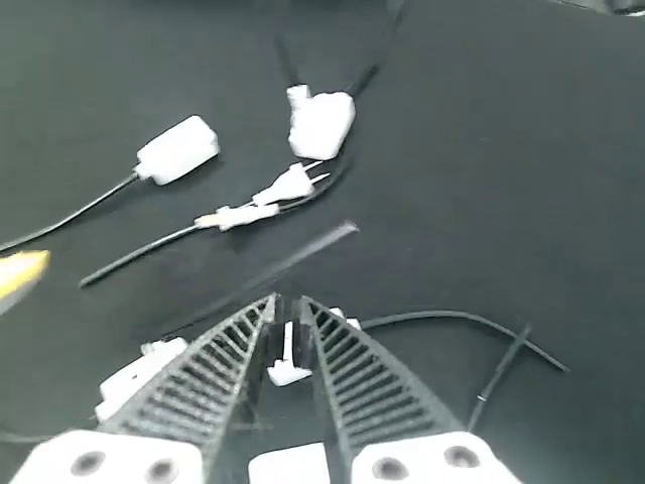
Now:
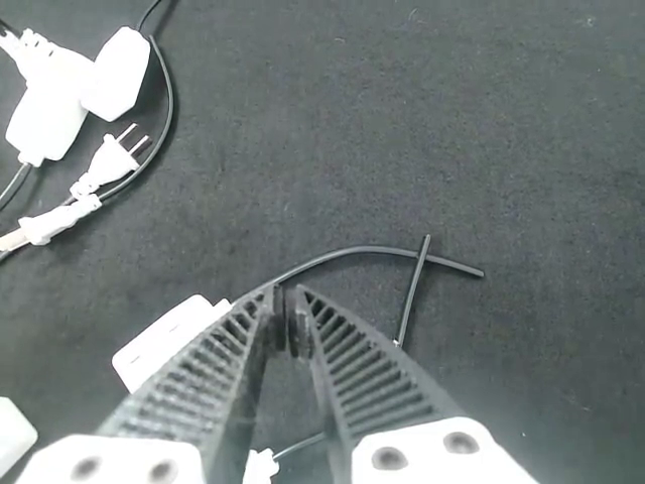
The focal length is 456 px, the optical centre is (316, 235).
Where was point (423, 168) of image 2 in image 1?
[540, 267]
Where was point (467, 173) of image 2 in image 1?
[576, 282]
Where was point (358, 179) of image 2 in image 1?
[482, 258]
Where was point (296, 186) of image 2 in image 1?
[429, 247]
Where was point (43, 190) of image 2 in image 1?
[231, 189]
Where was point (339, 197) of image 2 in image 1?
[462, 267]
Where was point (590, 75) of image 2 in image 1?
out of view
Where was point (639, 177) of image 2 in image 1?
out of view
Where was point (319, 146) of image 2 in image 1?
[456, 222]
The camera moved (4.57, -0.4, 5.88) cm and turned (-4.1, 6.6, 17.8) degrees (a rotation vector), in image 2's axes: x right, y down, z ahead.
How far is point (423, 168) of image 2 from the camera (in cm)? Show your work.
In image 1: (540, 267)
Lens distortion: small
With the camera's turn undone = (540, 267) rotated by (4.1, -6.6, -17.8) degrees = (473, 175)
Disparity in x = 473 - 423 = 50 px
Pixels from centre = 473 - 316 = 157 px
Depth = (focal length * move right - pixels from centre * move ahead) / disparity = (456 * 4.57 - 157 * 5.88) / 50 = (2083.92 - 923.16) / 50 = 1160.76 / 50 = 23.2 cm
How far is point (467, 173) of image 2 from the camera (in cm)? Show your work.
In image 1: (576, 282)
Lens distortion: small
With the camera's turn undone = (576, 282) rotated by (4.1, -6.6, -17.8) degrees = (508, 179)
Disparity in x = 508 - 467 = 41 px
Pixels from centre = 508 - 316 = 192 px
Depth = (focal length * move right - pixels from centre * move ahead) / disparity = (456 * 4.57 - 192 * 5.88) / 41 = (2083.92 - 1128.96) / 41 = 954.96 / 41 = 23.3 cm
